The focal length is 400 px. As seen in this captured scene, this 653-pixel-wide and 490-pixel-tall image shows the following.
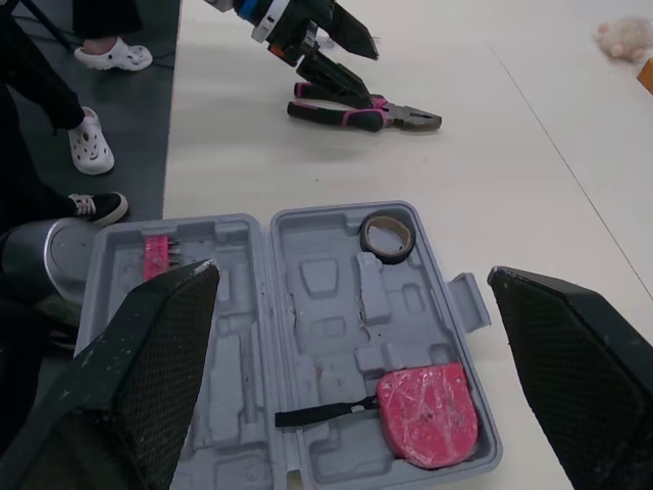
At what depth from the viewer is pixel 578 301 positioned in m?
0.07

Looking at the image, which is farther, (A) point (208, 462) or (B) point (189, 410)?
(A) point (208, 462)

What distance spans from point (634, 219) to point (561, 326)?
394 millimetres

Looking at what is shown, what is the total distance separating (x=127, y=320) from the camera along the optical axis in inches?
2.58

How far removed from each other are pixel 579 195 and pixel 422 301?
0.22 m

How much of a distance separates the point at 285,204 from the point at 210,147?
0.10 m

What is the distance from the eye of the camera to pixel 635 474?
0.197 ft

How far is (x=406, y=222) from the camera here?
32.9cm

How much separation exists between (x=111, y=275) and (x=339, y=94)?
259mm

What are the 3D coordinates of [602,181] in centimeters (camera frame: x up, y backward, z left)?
(6.5, -39.9, -27.9)

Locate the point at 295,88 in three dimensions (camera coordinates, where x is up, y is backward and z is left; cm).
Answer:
(16.4, -41.9, 3.1)

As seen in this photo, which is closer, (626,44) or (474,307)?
(474,307)

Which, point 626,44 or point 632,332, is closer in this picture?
point 632,332

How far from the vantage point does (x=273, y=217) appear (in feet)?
1.03

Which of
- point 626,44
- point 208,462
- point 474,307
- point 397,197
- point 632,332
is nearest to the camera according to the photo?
point 632,332

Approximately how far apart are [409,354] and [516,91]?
0.36m

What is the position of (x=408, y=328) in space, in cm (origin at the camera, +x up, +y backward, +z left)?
(-5.8, -28.1, -5.9)

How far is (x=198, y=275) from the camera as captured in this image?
86 millimetres

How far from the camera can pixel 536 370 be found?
0.08m

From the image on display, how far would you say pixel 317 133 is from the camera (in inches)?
15.58

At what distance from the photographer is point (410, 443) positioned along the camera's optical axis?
233 millimetres

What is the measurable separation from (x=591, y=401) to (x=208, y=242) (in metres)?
0.28

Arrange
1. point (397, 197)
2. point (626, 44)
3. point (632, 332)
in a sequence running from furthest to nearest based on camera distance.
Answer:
point (626, 44) → point (397, 197) → point (632, 332)
